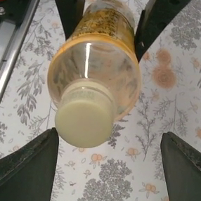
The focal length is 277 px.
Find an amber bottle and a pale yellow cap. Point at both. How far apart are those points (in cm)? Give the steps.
Amber bottle: pixel (97, 54), depth: about 16.3 cm
Pale yellow cap: pixel (85, 119), depth: about 13.6 cm
Offset in the image plane: about 3.7 cm
Depth offset = 16.3 - 13.6 = 2.7 cm
Distance = sqrt(offset in the image plane^2 + depth offset^2) = sqrt(3.7^2 + 2.7^2) = 4.6 cm
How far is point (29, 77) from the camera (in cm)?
44.8
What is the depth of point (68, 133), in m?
0.14
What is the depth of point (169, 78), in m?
0.51
